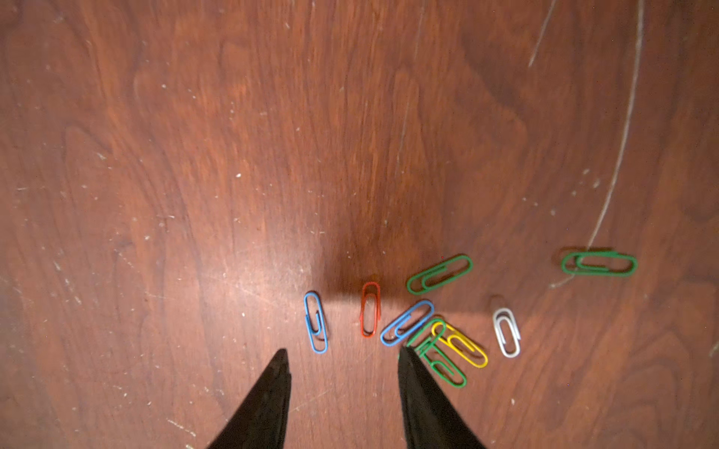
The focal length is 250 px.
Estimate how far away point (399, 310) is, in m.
0.115
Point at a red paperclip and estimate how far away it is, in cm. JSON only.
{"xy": [368, 284], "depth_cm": 11.2}
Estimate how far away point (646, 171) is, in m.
0.092
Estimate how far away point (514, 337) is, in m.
0.113
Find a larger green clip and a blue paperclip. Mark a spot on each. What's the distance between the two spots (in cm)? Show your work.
Larger green clip: at (588, 270), depth ≈ 10.2 cm
Blue paperclip: at (400, 334), depth ≈ 11.5 cm
Difference across the image ≈ 7.9 cm
Depth difference = 11.5 - 10.2 = 1.3 cm
Distance = sqrt(difference across the image^2 + depth difference^2) = sqrt(7.9^2 + 1.3^2) = 8.0 cm
